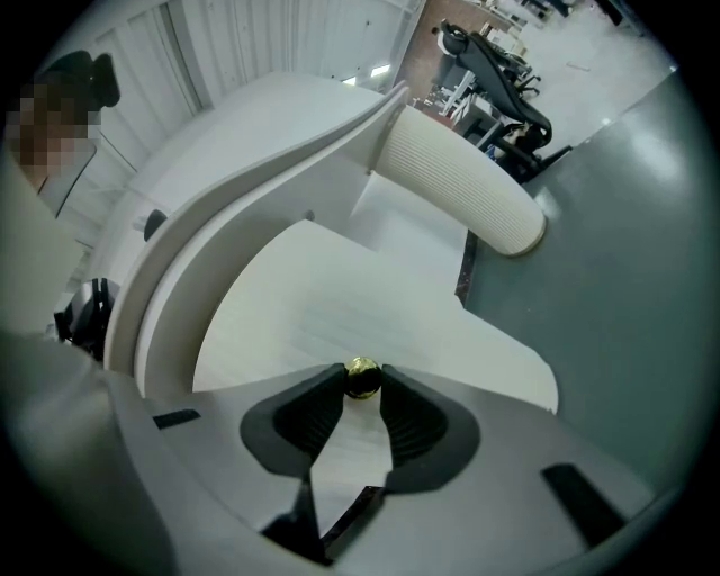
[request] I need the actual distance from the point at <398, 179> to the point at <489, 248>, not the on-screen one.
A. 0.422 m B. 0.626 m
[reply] B. 0.626 m
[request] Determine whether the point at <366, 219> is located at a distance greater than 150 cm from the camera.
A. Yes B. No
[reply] B. No
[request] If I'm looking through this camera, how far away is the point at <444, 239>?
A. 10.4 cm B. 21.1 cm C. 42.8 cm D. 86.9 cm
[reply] D. 86.9 cm
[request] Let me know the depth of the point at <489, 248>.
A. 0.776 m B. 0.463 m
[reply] A. 0.776 m
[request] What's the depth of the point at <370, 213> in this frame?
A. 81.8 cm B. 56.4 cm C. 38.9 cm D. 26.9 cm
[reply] A. 81.8 cm
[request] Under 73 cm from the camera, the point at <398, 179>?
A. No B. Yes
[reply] B. Yes
